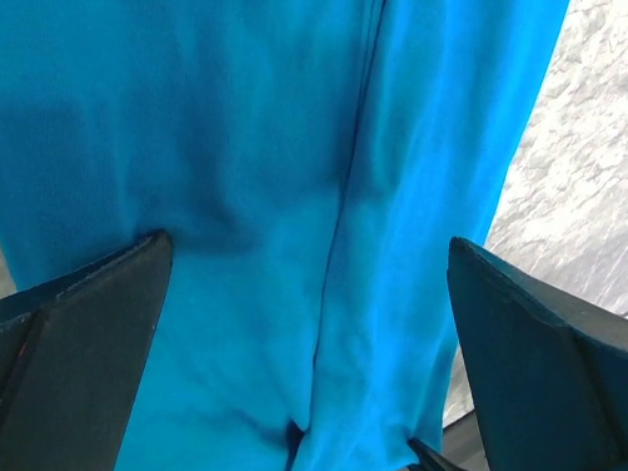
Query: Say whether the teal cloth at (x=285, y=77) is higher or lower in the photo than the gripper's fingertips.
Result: higher
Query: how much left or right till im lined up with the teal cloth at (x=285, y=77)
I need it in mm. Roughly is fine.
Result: 6 mm to the left
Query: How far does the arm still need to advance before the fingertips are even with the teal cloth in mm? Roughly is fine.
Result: 37 mm
